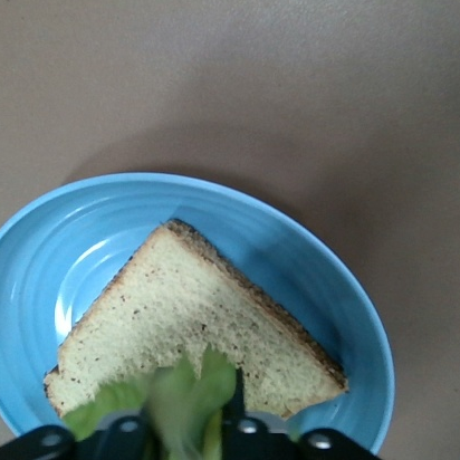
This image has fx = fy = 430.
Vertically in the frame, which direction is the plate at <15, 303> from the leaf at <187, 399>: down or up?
Up
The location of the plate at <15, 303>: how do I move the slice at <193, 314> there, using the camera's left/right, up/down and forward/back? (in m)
0.086 m left; 0.002 m up; 0.016 m forward
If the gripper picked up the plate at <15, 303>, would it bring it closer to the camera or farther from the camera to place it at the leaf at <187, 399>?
Closer
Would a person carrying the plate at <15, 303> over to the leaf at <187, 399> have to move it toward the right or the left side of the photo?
Right
